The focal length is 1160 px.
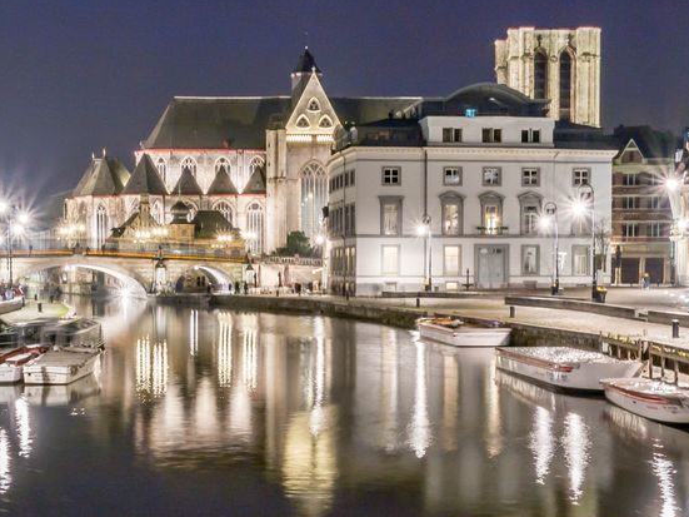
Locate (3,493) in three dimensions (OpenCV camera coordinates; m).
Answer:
(-6.78, 4.67, 22.44)

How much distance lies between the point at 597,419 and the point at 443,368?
45.8 ft

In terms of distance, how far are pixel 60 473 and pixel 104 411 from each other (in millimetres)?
10162

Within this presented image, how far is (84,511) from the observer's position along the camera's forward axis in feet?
69.1

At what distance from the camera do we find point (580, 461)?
2658cm

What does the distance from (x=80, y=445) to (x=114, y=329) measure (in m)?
45.6

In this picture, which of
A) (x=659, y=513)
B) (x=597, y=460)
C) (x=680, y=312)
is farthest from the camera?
(x=680, y=312)

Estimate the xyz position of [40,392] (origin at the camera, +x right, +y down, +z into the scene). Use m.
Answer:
(-10.39, 4.58, 38.83)

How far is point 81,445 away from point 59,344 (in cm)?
1979

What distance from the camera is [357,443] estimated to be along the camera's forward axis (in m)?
29.2

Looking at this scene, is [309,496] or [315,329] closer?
[309,496]

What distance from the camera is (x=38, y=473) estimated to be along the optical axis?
24.5 m

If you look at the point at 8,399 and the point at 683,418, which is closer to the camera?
the point at 683,418

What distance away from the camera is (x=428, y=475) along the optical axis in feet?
82.2

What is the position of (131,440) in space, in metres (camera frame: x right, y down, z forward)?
(-5.48, 4.68, 29.39)

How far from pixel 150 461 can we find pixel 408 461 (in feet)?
19.6

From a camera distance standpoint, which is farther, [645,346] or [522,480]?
[645,346]

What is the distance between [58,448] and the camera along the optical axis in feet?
91.2

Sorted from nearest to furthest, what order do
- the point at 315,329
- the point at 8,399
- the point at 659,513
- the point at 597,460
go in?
the point at 659,513 → the point at 597,460 → the point at 8,399 → the point at 315,329

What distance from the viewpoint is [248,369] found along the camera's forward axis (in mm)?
47625

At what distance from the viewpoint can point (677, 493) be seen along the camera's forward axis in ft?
75.0

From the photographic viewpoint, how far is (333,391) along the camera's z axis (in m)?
40.1

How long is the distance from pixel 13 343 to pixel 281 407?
59.8 ft
